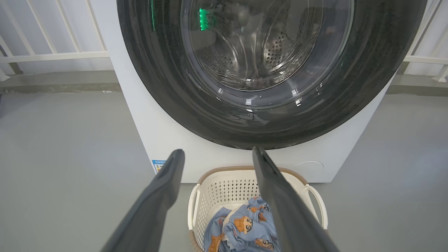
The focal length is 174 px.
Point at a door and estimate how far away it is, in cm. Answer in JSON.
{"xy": [349, 87], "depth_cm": 30.6}
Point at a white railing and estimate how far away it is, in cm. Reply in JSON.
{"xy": [52, 56], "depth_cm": 97.9}
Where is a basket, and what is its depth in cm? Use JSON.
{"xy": [227, 185], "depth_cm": 48.2}
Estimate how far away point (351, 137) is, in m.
0.426
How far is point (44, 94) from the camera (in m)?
1.022
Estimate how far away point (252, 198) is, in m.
0.469
